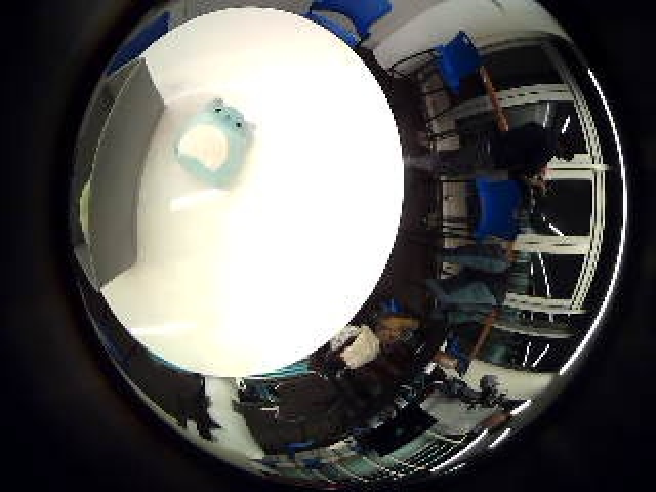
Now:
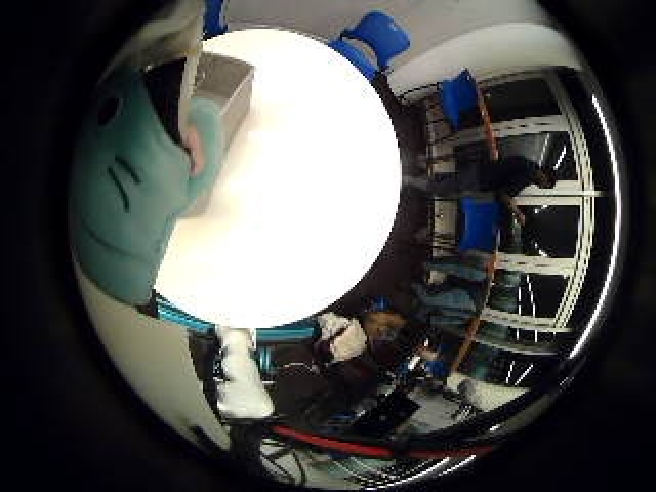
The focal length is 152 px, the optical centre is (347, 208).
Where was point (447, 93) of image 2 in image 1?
[445, 59]
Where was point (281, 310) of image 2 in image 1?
[257, 362]
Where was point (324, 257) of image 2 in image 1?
[297, 300]
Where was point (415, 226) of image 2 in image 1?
[422, 211]
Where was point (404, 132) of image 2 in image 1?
[400, 107]
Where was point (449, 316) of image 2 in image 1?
[468, 311]
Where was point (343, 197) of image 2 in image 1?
[312, 208]
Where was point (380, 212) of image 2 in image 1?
[377, 218]
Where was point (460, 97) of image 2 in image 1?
[458, 64]
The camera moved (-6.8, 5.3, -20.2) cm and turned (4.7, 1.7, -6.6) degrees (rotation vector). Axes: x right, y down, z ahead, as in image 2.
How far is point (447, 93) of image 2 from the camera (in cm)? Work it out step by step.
Match in image 1: (445, 59)
Lens distortion: too large to triangulate
Depth by eye ≈ 106.6 cm
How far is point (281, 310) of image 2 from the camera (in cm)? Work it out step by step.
Match in image 1: (257, 362)
Lens distortion: too large to triangulate
Depth by eye ≈ 39.0 cm
